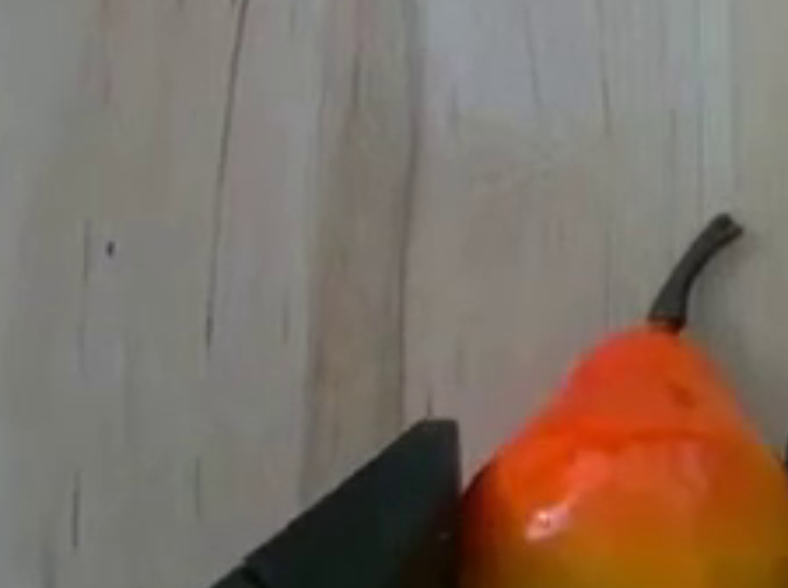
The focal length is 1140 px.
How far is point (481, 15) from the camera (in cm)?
12.0
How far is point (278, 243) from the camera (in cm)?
11.6
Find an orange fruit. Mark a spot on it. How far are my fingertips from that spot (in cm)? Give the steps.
Where the fingertips would meet: pixel (624, 498), depth ≈ 11.0 cm
Orange fruit: pixel (639, 533), depth ≈ 8.6 cm
Ahead = object depth − fingertip depth = 8.6 − 11.0 = -2.4 cm
Right of the fingertips ≈ -0.1 cm
Down from the fingertips ≈ -0.1 cm
Total distance = √(ahead² + right² + down²) = √((-2.4)² + (-0.1)² + (-0.1)²) = 2.4 cm
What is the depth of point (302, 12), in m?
0.12
